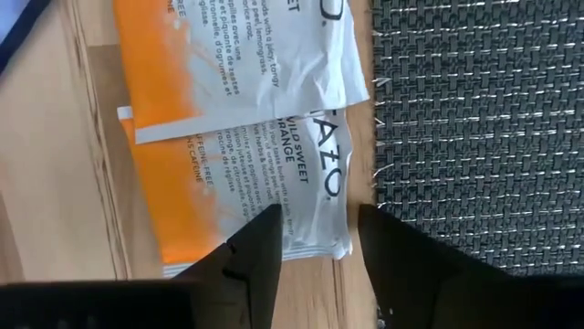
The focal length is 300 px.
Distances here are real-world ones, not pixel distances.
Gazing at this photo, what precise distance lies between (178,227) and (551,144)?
0.12 meters

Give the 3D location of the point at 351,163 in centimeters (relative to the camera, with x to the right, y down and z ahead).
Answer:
(1.8, -0.1, 9.6)

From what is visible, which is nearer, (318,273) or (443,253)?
(443,253)

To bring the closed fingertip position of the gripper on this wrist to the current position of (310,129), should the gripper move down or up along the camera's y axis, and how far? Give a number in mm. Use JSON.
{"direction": "up", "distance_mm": 30}

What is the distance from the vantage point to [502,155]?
93 mm

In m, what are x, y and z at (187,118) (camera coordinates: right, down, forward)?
(-0.034, -0.015, 0.092)

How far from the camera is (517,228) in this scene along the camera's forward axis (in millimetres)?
98

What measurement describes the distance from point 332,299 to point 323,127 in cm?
6.2

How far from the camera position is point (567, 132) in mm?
91

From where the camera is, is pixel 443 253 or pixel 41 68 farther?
pixel 41 68

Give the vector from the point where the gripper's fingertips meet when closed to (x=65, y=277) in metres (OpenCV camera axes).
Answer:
(-0.098, 0.024, 0.001)

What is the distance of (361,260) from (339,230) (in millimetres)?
14

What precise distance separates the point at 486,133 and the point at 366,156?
0.125ft

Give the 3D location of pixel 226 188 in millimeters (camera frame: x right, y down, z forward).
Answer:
(-23, 8, 97)

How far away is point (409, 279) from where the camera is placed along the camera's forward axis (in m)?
0.07

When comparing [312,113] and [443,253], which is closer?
[443,253]

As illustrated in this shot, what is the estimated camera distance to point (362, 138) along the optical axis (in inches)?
3.72

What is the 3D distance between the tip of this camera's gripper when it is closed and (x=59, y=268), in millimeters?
101

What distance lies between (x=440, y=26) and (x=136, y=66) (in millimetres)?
92

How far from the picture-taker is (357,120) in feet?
0.31

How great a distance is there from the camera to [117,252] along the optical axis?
0.11 meters

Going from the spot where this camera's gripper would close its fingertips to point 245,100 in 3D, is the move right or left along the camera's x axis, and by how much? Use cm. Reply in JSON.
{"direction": "left", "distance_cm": 2.7}

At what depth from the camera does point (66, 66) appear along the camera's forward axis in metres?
0.09

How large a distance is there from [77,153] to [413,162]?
0.11m

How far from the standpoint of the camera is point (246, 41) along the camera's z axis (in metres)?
0.09
